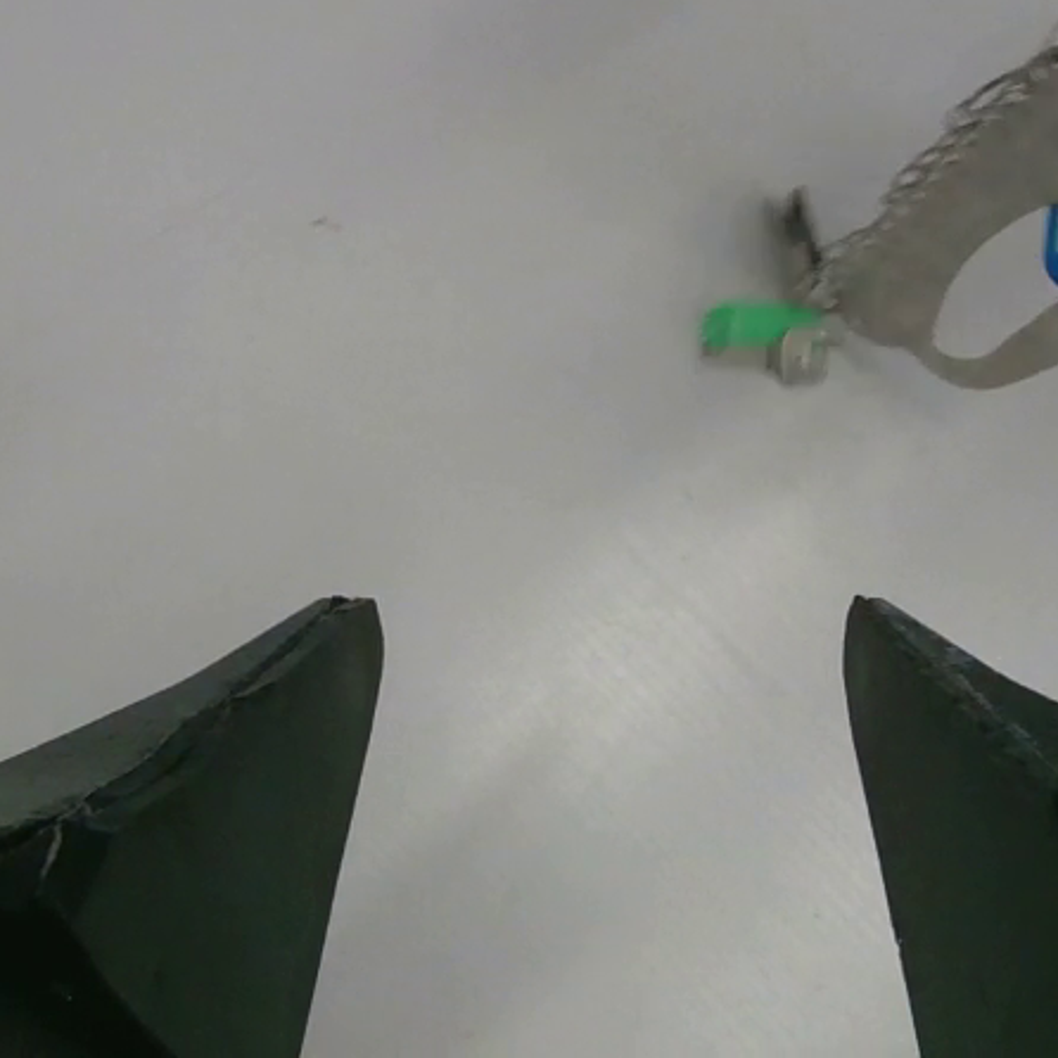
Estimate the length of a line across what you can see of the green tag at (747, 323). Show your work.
Real span ≈ 4.8 cm
Opposite edges: (703, 329), (819, 314)
Apparent span = √((819 − 703)² + (329 − 314)²) = 117 px
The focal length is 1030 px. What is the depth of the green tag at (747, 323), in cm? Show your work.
Distance = focal length × real span ÷ apparent span = 1030 × 4.8 ÷ 117 = 42.3 cm
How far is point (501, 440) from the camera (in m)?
0.407
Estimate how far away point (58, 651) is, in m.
0.362
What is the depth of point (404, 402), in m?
0.405
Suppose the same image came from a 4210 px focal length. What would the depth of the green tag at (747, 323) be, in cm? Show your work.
Distance = focal length × real span ÷ apparent span = 4210 × 4.8 ÷ 117 = 172.7 cm
